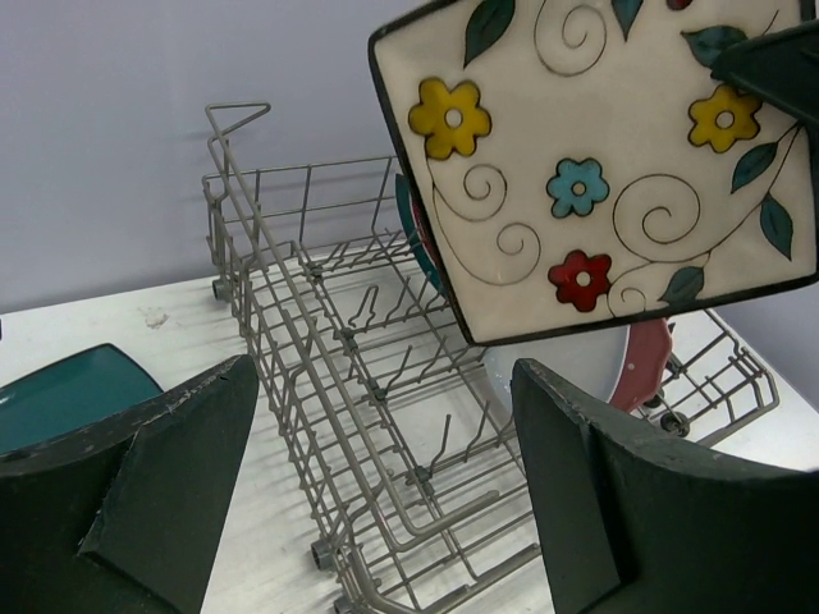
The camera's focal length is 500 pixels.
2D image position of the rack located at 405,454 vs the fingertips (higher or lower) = lower
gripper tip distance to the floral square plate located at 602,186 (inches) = 8.0
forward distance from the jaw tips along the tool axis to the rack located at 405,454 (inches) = 5.5
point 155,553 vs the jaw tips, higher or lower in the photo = lower
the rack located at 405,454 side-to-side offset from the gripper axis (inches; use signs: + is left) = -0.4
